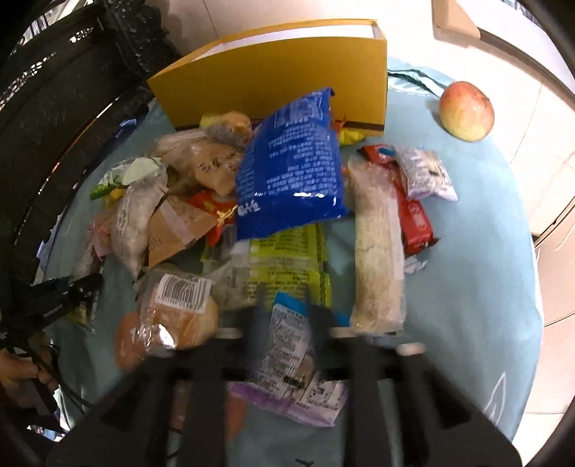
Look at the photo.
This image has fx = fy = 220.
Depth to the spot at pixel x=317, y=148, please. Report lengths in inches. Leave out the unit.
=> 4.7
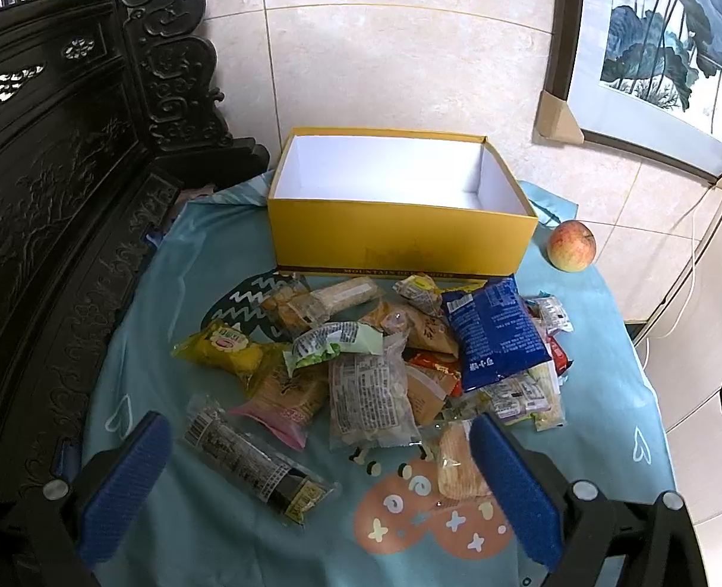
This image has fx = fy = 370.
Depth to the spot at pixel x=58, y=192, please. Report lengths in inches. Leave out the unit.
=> 11.6
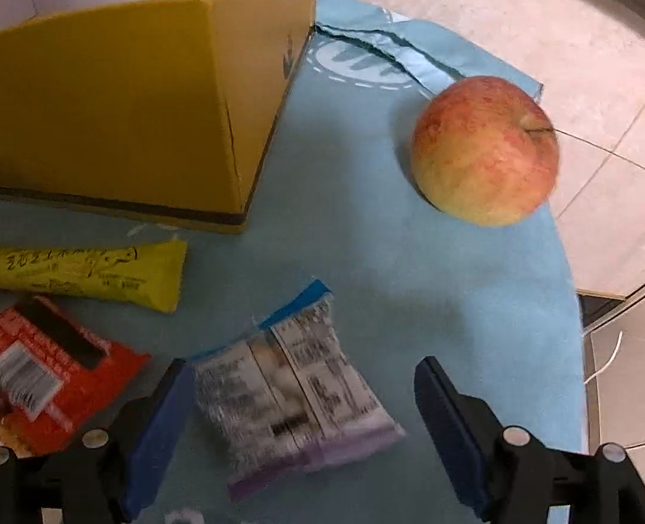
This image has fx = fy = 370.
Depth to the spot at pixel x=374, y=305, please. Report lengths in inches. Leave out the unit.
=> 6.5
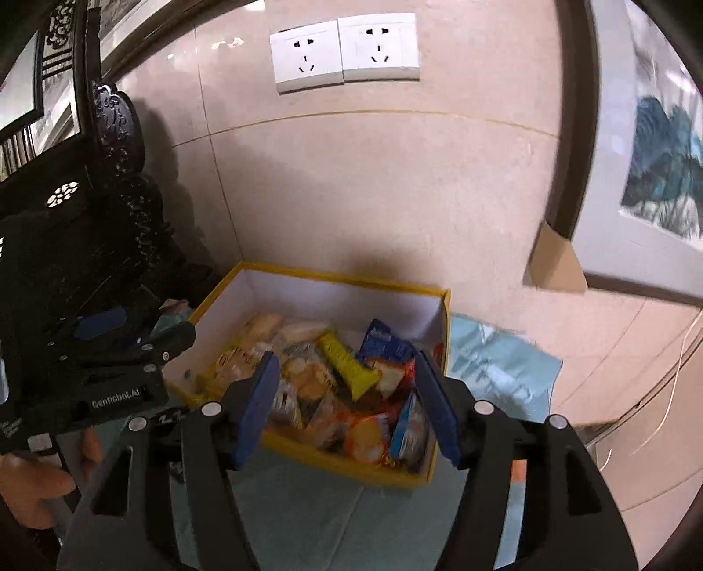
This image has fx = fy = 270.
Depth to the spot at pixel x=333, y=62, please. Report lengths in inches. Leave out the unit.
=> 8.9
